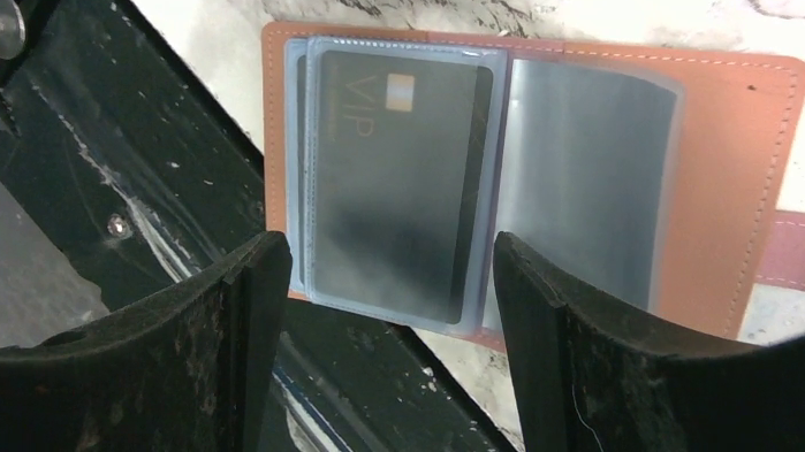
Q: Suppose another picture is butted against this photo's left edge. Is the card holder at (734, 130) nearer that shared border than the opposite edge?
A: No
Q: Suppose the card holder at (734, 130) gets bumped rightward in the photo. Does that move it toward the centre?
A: No
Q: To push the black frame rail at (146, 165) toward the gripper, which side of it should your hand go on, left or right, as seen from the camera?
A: Left
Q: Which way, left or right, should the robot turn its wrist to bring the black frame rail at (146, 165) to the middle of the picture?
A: Left
